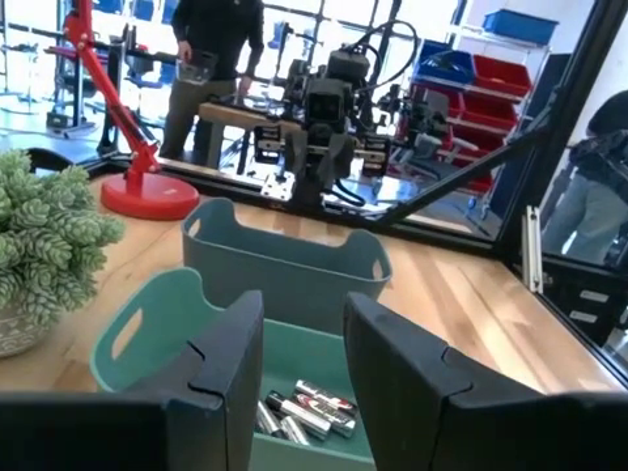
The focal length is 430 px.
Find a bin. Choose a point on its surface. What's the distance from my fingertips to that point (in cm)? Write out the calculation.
Where the fingertips would meet: pixel (307, 314), depth: about 11.0 cm
Bin: pixel (247, 259), depth: about 38.2 cm
Forward = object depth - fingertip depth = 38.2 - 11.0 = 27.2 cm
Right of the fingertips: about -2.9 cm
Down from the fingertips: about -0.2 cm
Total distance = sqrt(forward^2 + right^2 + down^2) = sqrt(27.2^2 + (-2.9)^2 + (-0.2)^2) = 27.4 cm
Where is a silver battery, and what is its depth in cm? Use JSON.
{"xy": [292, 429], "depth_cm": 28.1}
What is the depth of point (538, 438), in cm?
4.1
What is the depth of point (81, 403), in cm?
3.6
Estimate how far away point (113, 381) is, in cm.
22.2
